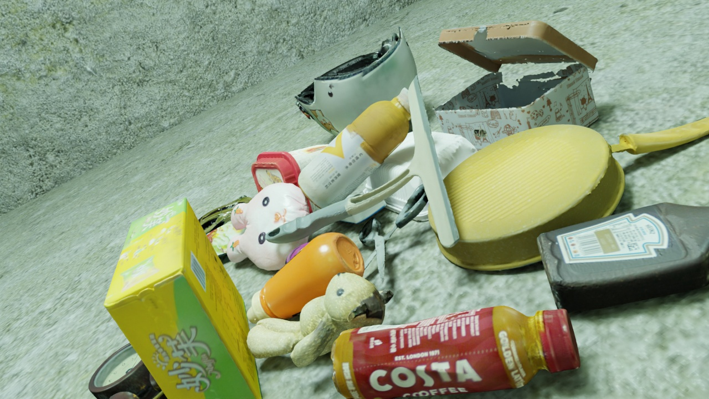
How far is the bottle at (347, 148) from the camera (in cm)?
66.9
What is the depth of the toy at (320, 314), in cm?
48.1
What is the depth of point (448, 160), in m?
0.666
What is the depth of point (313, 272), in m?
0.509
